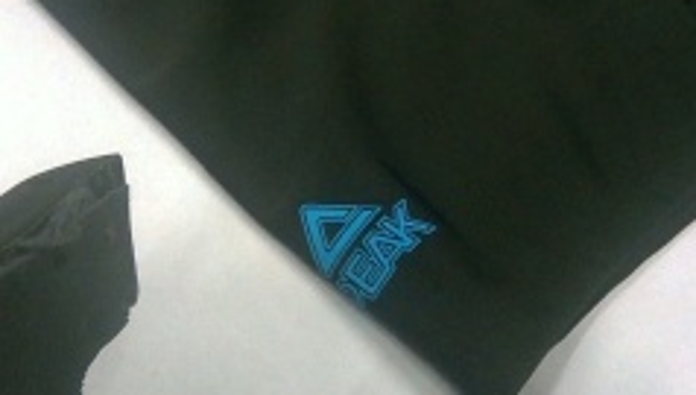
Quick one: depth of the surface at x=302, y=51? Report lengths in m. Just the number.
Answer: 0.204
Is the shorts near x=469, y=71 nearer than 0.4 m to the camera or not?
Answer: yes
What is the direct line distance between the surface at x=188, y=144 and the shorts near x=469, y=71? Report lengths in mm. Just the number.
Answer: 91
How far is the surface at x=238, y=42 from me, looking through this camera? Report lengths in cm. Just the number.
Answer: 20.5
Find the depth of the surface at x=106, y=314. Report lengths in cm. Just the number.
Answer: 8.2
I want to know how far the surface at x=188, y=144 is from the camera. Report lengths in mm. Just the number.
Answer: 185
